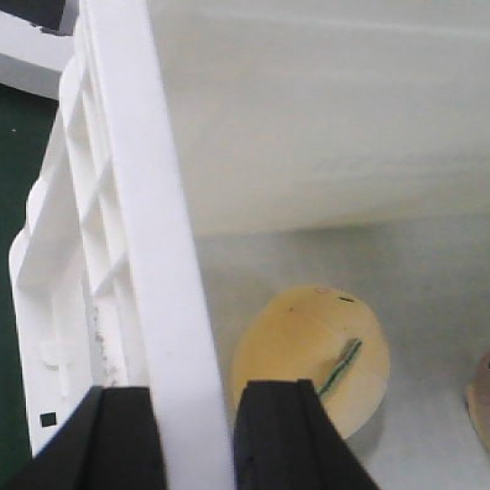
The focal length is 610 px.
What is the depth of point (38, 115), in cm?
41.3
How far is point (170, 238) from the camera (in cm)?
11.8
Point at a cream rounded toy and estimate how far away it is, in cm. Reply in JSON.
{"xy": [319, 334], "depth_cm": 31.9}
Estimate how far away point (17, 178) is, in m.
0.395
